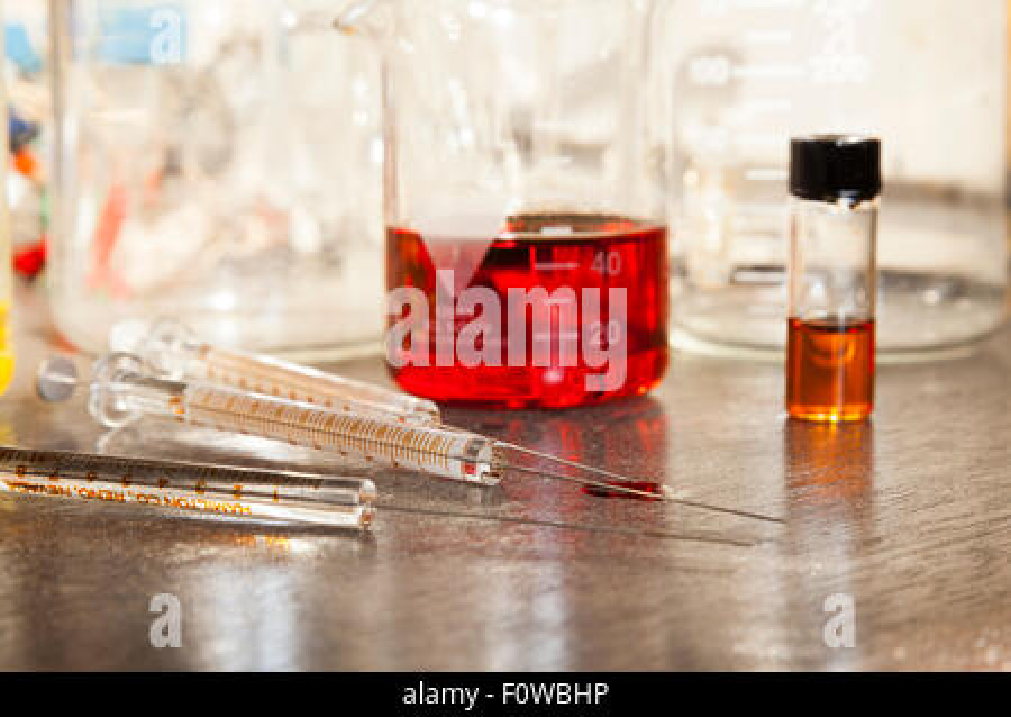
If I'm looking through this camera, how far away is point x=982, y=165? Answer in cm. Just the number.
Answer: 48.3
